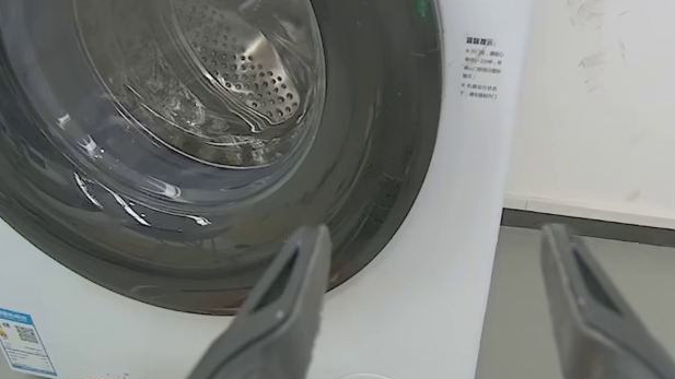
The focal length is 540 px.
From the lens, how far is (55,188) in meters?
0.574

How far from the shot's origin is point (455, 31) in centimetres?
40.6

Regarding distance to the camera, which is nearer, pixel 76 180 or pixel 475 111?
pixel 475 111

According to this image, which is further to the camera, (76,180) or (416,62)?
(76,180)

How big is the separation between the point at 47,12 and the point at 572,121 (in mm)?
847

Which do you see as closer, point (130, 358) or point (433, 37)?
point (433, 37)

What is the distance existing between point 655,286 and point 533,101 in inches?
16.72

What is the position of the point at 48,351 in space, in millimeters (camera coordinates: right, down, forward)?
(-370, 210, 747)

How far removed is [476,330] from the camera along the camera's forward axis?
539 mm

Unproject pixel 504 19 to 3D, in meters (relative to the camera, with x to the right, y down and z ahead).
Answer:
(0.123, -0.127, 0.391)

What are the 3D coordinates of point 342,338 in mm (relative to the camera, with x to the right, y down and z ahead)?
(5, 163, 592)

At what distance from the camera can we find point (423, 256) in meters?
0.511

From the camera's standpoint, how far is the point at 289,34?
19.45 inches

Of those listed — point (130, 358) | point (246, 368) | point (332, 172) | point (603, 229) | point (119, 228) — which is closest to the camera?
point (246, 368)

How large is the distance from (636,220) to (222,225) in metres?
0.871

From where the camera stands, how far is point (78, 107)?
594mm

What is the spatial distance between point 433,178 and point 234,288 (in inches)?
8.74

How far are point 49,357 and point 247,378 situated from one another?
784 millimetres

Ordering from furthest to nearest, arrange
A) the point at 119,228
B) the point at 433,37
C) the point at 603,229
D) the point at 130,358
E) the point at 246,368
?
the point at 603,229 → the point at 130,358 → the point at 119,228 → the point at 433,37 → the point at 246,368

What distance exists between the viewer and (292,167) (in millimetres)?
511

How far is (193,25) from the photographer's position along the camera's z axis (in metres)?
0.530

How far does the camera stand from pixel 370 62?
0.407 meters

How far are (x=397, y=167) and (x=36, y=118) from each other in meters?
0.370
